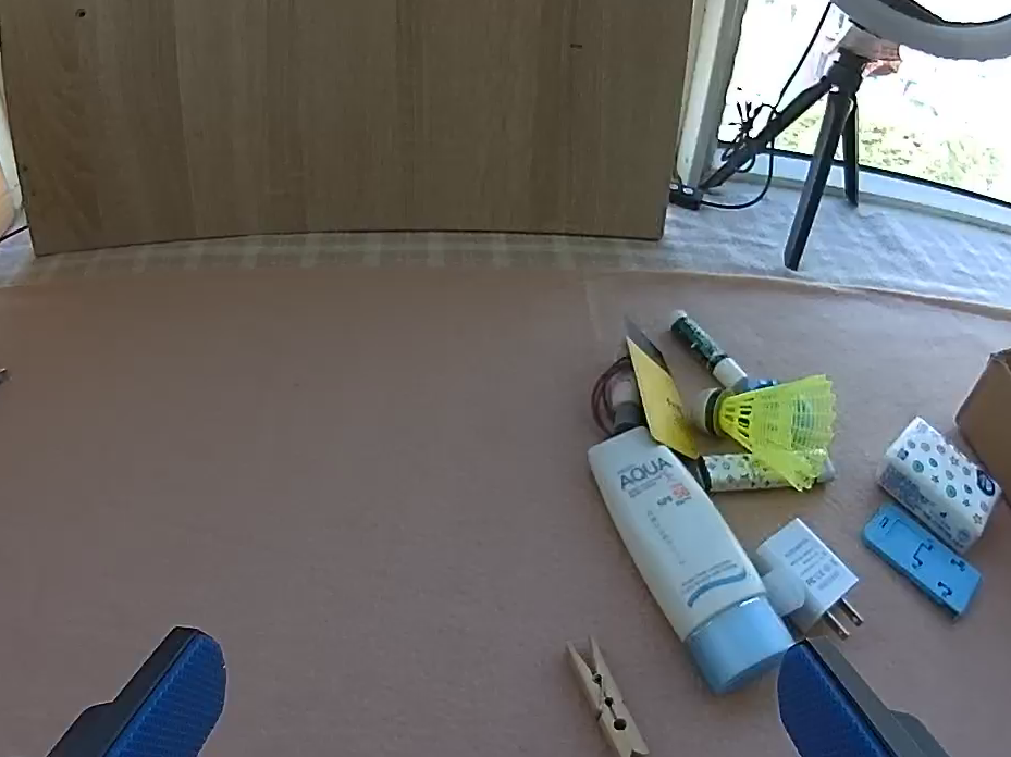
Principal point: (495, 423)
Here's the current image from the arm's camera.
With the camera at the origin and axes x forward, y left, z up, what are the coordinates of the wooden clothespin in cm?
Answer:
(26.8, -4.3, -11.1)
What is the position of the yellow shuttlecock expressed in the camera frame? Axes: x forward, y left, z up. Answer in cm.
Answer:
(34.1, -15.3, 0.7)
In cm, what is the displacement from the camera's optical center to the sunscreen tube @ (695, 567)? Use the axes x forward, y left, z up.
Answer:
(28.8, -8.6, -5.8)
